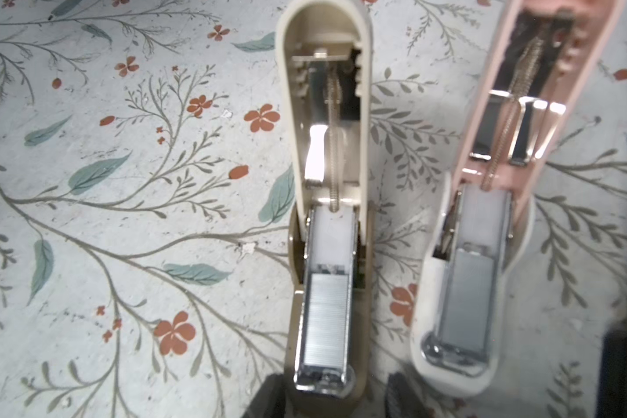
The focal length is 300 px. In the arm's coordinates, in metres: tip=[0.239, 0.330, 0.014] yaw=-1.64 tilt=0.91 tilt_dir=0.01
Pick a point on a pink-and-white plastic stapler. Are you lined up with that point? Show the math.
Pink-and-white plastic stapler: at (500, 183)
Spot straight below the gripper: (332, 390)
Error right in the picture ≈ 0.056 m
Error up in the picture ≈ 0.055 m
Picture right, in the arm's axes = (cos(yaw), sin(yaw)) = (cos(-1.64), sin(-1.64)) = (-0.069, -0.998)
Picture up, in the arm's axes = (-sin(yaw), cos(yaw)) = (0.998, -0.069)
Move = error right * picture right + error up * picture up = 0.056 * (-0.069, -0.998) + 0.055 * (0.998, -0.069) = (0.051, -0.060) m
Goal = tip + move = (0.239, 0.330) + (0.051, -0.060) = (0.290, 0.270) m
Distance to move = sqrt(0.051^2 + (-0.060)^2) = 0.079 m
Lined up (within 0.02 m)? 0.079 >= 0.02, so no
